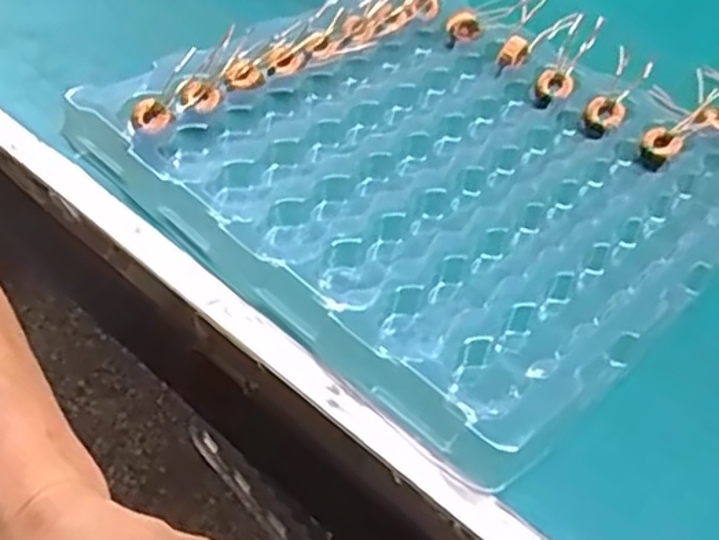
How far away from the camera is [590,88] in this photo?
504 millimetres

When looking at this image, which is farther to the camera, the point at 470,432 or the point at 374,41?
the point at 374,41

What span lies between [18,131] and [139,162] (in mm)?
71

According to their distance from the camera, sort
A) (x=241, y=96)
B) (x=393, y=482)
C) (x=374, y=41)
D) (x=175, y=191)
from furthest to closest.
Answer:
(x=374, y=41) > (x=241, y=96) > (x=175, y=191) > (x=393, y=482)

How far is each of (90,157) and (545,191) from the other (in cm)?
23.4

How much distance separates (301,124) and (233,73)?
5.3 cm

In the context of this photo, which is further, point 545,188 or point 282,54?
point 282,54

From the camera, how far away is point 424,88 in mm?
497

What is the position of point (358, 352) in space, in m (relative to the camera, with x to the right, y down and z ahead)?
(-0.001, 0.034, 0.340)

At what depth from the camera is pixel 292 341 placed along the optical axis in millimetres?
346

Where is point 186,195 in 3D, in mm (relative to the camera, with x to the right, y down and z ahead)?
(-83, -36, 385)

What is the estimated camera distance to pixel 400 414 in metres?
0.324

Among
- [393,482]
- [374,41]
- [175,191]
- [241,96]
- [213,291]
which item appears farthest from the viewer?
[374,41]

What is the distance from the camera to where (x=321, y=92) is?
1.574 ft

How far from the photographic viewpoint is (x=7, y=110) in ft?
1.386

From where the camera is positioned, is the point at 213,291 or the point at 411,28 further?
the point at 411,28

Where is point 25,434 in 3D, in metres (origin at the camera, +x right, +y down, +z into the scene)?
(-0.118, 0.059, 0.281)

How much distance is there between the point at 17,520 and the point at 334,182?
0.710 feet

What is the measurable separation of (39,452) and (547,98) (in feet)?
1.181

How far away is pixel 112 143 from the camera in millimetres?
409

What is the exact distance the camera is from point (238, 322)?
1.137ft

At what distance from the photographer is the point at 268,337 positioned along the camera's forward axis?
346 mm

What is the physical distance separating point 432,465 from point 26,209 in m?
0.245
